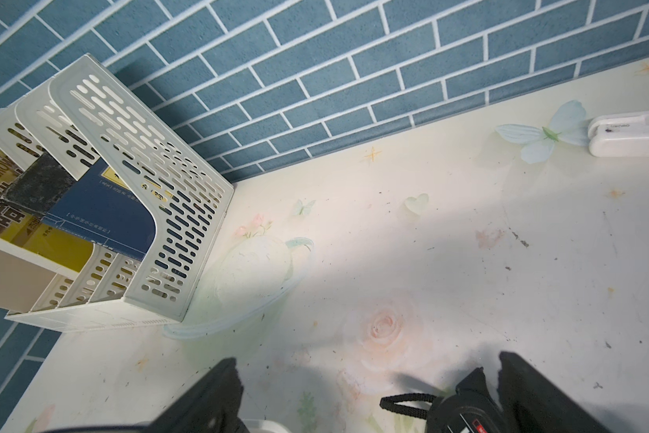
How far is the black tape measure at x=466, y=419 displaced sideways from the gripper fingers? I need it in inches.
My estimate is 3.0 in to the right.
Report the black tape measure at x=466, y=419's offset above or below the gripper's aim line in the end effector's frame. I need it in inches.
You'd move 4.8 in down.
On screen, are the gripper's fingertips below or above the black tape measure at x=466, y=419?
In the frame, the gripper's fingertips are above the black tape measure at x=466, y=419.
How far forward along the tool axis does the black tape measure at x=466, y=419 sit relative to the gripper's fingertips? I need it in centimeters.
4.9 cm.
